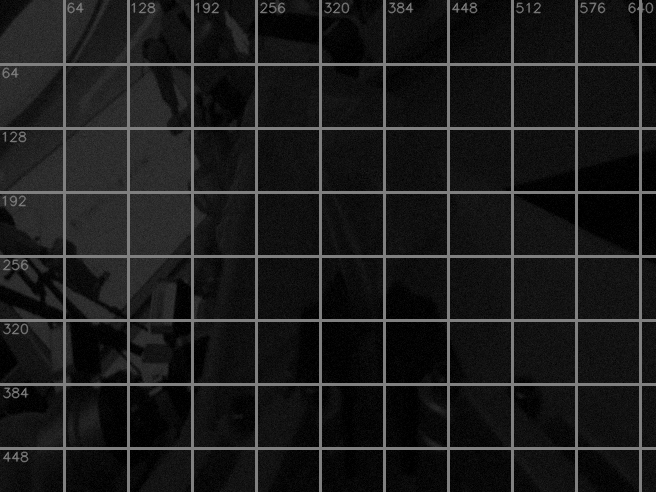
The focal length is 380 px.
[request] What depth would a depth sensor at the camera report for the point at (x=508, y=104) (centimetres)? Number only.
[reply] 39.4
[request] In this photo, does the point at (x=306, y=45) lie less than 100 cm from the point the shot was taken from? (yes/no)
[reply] No.
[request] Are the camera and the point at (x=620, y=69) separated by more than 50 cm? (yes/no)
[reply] No.
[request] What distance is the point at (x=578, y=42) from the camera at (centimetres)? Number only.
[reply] 32.3
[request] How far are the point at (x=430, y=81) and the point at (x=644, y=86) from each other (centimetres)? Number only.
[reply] 19.8
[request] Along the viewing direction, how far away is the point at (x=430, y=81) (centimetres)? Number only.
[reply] 43.6
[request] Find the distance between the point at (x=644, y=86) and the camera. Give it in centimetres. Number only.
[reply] 31.1
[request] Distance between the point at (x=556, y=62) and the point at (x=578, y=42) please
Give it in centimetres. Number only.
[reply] 2.2
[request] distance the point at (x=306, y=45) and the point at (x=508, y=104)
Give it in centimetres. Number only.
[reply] 130.8
